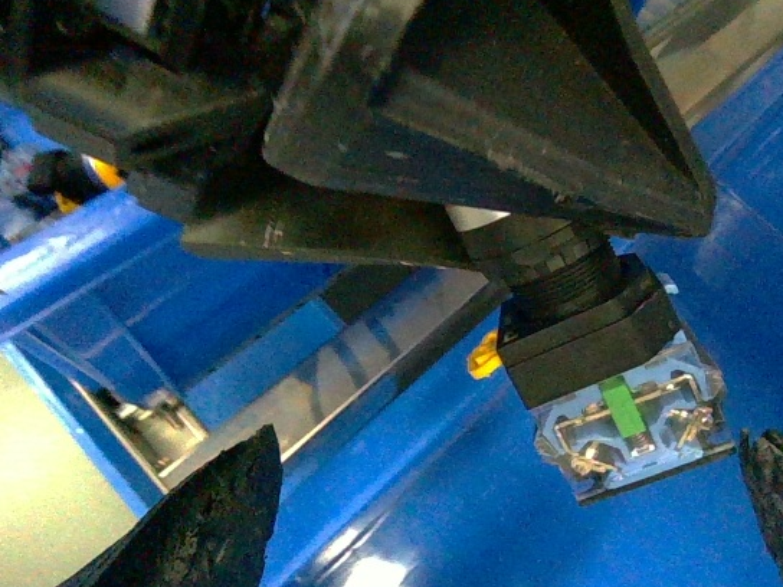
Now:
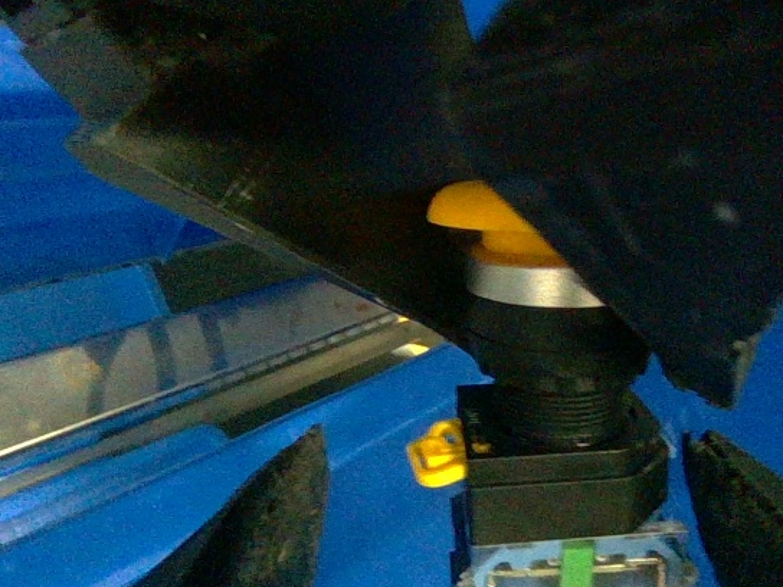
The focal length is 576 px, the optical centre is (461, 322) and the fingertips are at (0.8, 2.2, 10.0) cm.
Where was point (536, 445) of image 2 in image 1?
[546, 321]
